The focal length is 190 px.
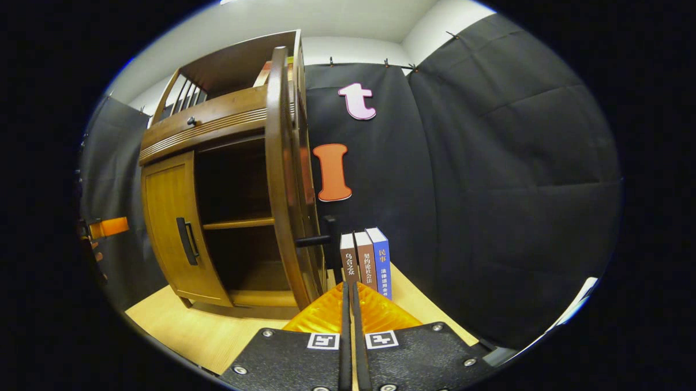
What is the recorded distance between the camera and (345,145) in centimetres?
98.6

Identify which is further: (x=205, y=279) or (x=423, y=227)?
(x=423, y=227)

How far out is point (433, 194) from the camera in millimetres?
992

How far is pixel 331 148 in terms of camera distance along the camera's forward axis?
977 mm

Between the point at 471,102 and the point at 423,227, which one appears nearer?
the point at 471,102

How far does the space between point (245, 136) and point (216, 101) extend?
0.604ft

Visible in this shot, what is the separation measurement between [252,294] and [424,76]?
1619 mm

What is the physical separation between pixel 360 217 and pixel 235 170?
0.695 metres

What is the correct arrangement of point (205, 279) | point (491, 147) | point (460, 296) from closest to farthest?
point (205, 279)
point (491, 147)
point (460, 296)

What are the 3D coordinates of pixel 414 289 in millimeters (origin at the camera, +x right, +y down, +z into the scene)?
(251, 396, 579)

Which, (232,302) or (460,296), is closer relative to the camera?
(232,302)

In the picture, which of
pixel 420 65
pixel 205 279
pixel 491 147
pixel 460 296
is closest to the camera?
pixel 205 279

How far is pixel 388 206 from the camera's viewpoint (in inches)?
39.14

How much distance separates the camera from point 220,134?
356mm

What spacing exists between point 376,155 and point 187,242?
969mm

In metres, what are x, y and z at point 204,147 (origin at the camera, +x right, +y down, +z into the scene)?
(-0.385, -0.149, 0.369)

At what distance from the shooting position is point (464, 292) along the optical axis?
726 millimetres

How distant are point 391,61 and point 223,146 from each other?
140.2 cm

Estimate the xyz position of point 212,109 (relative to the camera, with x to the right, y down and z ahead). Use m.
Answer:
(-0.373, -0.272, 0.355)

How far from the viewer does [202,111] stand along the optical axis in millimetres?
349

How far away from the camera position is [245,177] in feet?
2.472

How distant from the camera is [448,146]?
0.870m

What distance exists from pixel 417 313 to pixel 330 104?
120.7 centimetres
